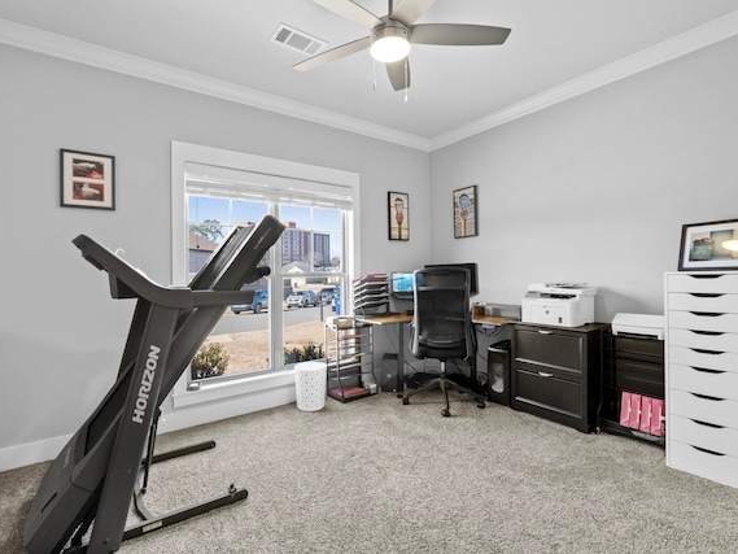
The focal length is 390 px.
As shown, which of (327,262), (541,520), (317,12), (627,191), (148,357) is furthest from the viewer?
(327,262)

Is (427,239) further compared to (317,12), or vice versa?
(427,239)

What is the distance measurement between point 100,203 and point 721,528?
394cm

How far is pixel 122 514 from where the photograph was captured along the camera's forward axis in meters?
1.46

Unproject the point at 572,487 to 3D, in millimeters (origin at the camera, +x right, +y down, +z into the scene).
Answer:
(1112, 1151, 2194)

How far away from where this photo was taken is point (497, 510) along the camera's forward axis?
6.49ft

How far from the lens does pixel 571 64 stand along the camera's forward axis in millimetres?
3040

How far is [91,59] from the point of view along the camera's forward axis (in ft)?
8.59

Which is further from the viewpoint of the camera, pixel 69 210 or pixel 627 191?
pixel 627 191

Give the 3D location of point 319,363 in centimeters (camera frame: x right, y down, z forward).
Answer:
(-45, 79, 354)

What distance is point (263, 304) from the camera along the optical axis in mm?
3642

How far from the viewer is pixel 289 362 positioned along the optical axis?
3781mm

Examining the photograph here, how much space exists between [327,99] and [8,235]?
257 centimetres

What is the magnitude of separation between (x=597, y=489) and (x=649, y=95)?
8.99 feet

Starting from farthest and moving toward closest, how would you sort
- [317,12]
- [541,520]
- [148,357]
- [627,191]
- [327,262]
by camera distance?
1. [327,262]
2. [627,191]
3. [317,12]
4. [541,520]
5. [148,357]

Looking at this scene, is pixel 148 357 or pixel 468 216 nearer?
pixel 148 357

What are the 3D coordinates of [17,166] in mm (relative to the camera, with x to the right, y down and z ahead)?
(-2211, -693, 2388)

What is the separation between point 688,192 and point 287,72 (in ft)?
9.93

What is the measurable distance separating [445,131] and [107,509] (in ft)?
14.1

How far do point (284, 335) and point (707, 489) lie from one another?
312 cm

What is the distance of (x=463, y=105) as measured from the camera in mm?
3739

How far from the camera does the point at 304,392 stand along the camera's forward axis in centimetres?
337

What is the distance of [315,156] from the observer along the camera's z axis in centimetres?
376
